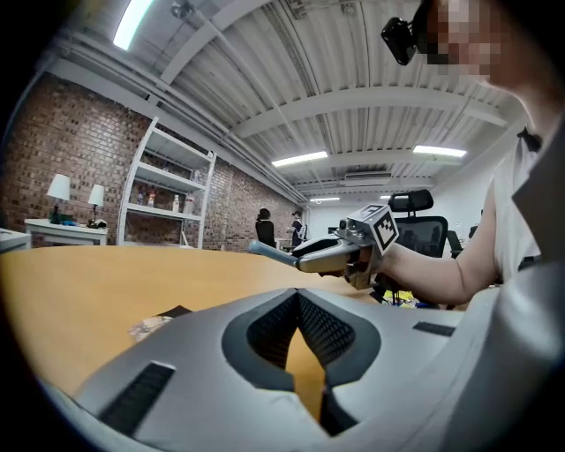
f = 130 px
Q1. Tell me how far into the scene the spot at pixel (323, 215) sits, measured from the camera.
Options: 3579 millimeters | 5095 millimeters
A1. 5095 millimeters

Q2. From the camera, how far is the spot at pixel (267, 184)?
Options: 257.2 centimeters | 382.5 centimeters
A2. 382.5 centimeters

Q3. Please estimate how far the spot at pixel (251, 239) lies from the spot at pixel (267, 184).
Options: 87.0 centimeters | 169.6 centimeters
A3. 169.6 centimeters

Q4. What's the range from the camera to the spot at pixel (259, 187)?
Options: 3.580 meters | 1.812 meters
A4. 3.580 meters

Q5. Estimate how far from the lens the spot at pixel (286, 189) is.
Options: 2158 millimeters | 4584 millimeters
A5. 4584 millimeters

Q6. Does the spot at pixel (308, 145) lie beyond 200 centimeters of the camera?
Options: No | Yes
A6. Yes

